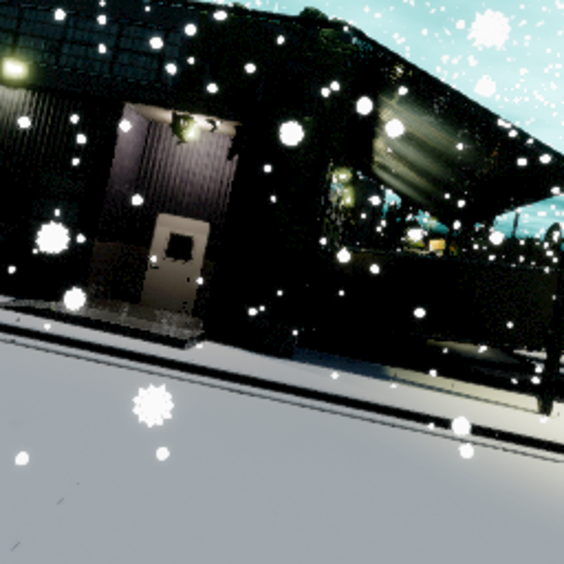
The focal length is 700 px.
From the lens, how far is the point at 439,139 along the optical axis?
20.6 m

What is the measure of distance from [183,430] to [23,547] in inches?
164

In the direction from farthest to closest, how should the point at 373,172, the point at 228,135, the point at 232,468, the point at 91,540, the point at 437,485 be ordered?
the point at 373,172 > the point at 228,135 > the point at 437,485 > the point at 232,468 > the point at 91,540

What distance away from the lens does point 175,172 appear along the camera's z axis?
18.8 meters

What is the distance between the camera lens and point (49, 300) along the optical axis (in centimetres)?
1717

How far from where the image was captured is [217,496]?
7.85 m

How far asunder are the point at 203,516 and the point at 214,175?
12.6 meters

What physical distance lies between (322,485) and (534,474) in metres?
4.44

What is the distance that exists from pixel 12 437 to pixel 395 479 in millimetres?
4892

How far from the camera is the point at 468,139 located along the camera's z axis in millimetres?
18598

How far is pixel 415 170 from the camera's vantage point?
92.9 feet

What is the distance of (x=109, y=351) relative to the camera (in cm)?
1359

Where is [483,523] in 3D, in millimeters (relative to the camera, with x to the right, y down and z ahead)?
(2376, 2758, 8823)

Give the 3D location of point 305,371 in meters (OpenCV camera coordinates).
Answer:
(0.49, 1.76, 15.29)

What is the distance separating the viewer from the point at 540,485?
1107cm

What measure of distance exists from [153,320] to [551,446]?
28.7ft

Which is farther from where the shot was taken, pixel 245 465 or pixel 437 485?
pixel 437 485

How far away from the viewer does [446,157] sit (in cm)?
2237

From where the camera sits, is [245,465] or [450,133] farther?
[450,133]

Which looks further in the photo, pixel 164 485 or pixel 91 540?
pixel 164 485

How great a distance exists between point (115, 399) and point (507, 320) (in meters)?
16.5

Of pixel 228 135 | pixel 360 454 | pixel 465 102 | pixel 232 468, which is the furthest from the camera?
pixel 228 135

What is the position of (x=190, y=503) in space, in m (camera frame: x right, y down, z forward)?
(-0.92, 2.16, 7.50)
